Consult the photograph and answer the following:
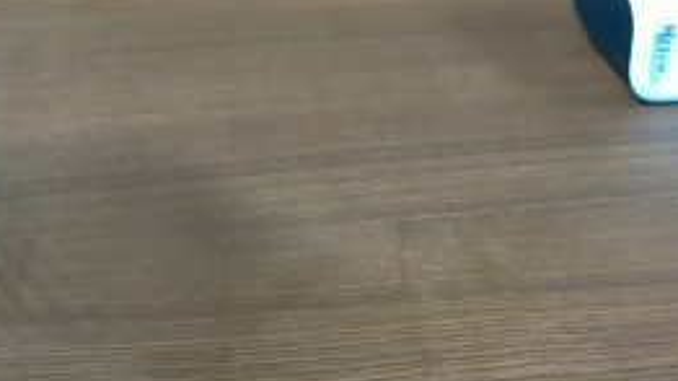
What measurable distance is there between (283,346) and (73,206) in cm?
13.3

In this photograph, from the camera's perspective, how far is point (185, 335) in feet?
1.095

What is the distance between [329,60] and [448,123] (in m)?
0.096

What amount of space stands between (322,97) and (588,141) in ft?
0.482

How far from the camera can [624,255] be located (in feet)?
1.232

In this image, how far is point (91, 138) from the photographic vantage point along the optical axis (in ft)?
1.453

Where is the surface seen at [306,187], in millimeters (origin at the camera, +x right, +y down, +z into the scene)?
(-16, -2, 410)

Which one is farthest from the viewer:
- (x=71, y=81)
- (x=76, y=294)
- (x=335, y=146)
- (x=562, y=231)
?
(x=71, y=81)

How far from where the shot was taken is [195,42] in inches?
20.98

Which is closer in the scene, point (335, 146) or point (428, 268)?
point (428, 268)

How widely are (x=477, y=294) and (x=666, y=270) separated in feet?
0.272

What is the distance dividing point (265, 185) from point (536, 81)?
0.185 metres

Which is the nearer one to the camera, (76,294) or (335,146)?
(76,294)

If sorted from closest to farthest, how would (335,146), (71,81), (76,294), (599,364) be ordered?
(599,364), (76,294), (335,146), (71,81)

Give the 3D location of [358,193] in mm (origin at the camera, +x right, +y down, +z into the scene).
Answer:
(9, 0, 408)

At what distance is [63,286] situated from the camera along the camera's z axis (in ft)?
1.159

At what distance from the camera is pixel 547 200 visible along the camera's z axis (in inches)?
15.94

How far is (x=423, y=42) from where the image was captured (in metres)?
0.535

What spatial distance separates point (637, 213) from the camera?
1.308ft

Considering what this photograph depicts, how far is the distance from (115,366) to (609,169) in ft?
0.830

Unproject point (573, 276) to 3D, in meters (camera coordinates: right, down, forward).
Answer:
(0.098, 0.035, 0.364)

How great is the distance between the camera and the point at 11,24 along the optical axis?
1.811 feet

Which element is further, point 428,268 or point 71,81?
point 71,81
